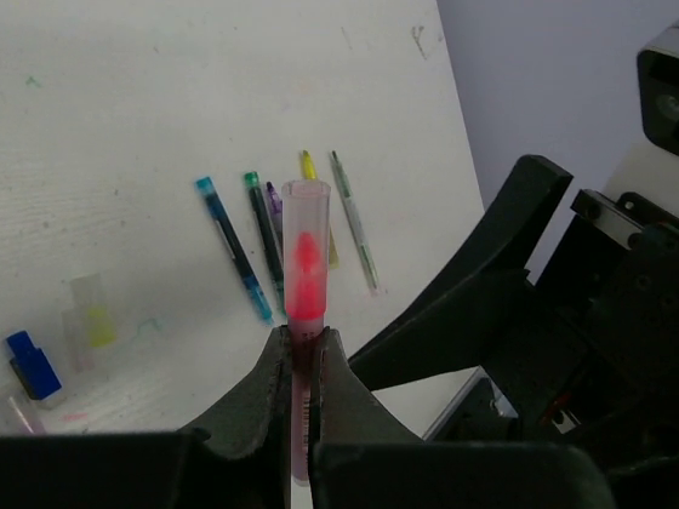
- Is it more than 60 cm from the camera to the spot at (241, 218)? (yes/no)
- No.
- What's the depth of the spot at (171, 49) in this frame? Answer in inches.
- 12.5 in.
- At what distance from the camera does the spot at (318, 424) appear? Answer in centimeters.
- 7.7 cm.
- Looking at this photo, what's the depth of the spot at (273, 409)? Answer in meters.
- 0.085 m.
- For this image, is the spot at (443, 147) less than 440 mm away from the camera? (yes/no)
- No.
